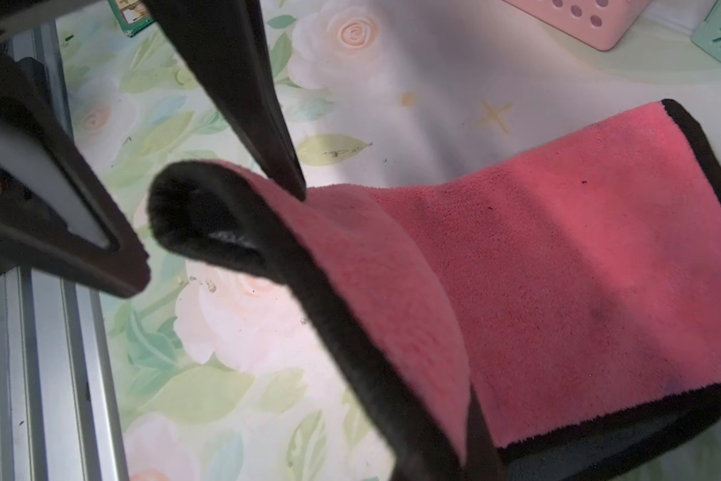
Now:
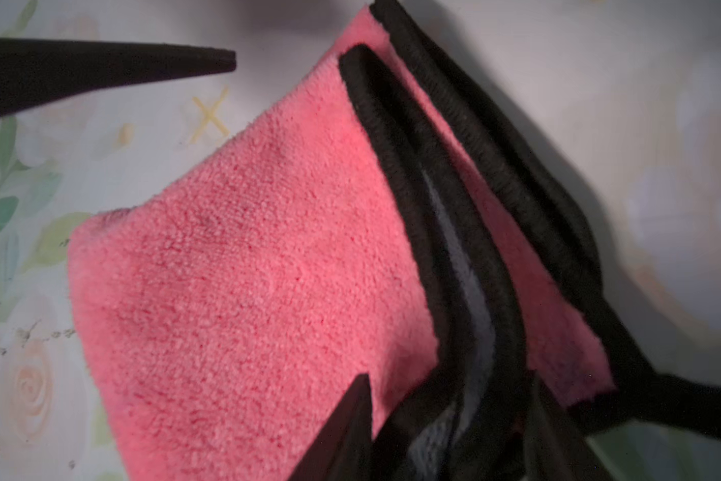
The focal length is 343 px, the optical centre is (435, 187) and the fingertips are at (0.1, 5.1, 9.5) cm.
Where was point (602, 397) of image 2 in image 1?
out of view
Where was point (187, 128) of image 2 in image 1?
[470, 116]
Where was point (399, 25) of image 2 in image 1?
[686, 120]
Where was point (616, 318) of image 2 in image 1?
out of view
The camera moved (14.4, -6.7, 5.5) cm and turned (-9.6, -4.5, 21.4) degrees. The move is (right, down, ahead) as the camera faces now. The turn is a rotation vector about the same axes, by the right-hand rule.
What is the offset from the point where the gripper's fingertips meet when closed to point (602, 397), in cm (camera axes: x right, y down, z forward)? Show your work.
In image 1: out of view, so can't triangulate
Depth by eye ~ 8.8 cm
Right of the camera ~ 4.3 cm
Down from the camera ~ 5.0 cm
From the fingertips = (right, down, depth) - fingertips = (4.3, 5.0, 8.8) - (0.1, 5.1, 9.5) = (4.2, -0.1, -0.7) cm
Between the fingers? maybe
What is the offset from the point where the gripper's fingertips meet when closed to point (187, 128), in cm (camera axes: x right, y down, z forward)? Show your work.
In image 1: (470, 116)
Lens distortion: small
With the camera's turn undone = (470, 116) rotated by (9.6, 4.5, -21.4) degrees = (458, 40)
Shift in x = 458 - 187 = 271 px
Pixels from centre = 458 - 435 = 23 px
Depth = (focal length * move right - pixels from centre * move ahead) / shift = (343 * 14.4 - 23 * 5.5) / 271 = (4939.2 - 126.5) / 271 = 4812.7 / 271 = 17.8 cm
Right of the camera ~ -13.0 cm
Down from the camera ~ -2.9 cm
From the fingertips = (right, down, depth) - fingertips = (-13.0, -2.9, 17.8) - (0.1, 5.1, 9.5) = (-13.1, -8.0, 8.3) cm
Between the fingers? no
